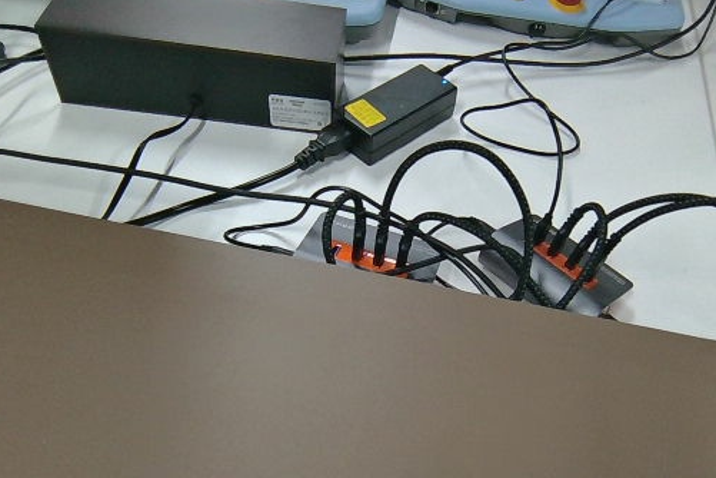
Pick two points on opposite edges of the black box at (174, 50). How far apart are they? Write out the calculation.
Real span ≈ 21.7 cm
Edges: (41, 35), (341, 71)
Apparent span = √((341 − 41)² + (71 − 35)²) = 302 px
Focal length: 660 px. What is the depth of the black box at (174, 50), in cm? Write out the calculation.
Distance = focal length × real span ÷ apparent span = 660 × 21.7 ÷ 302 = 47.4 cm
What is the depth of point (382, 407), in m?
0.329
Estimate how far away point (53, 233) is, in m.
0.367
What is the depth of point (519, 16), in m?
0.638
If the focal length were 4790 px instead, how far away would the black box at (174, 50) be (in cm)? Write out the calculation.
Distance = focal length × real span ÷ apparent span = 4790 × 21.7 ÷ 302 = 344.2 cm
